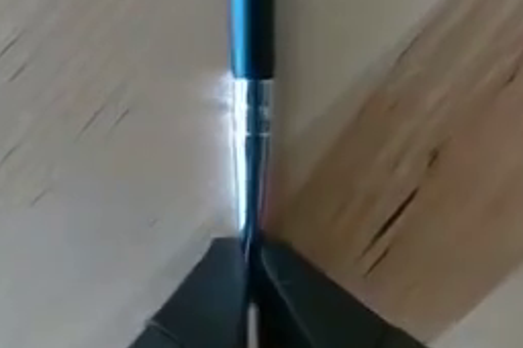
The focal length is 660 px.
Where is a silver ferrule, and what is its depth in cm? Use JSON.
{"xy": [250, 95], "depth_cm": 8.3}
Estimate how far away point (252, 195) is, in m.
0.088
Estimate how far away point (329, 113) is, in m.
0.084
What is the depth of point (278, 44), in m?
0.081
